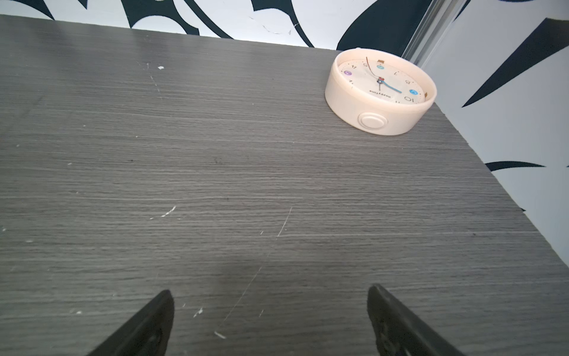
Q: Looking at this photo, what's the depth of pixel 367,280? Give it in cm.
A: Roughly 14.3 cm.
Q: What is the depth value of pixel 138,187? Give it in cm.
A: Around 16.8 cm.
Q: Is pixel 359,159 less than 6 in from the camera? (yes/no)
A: No.
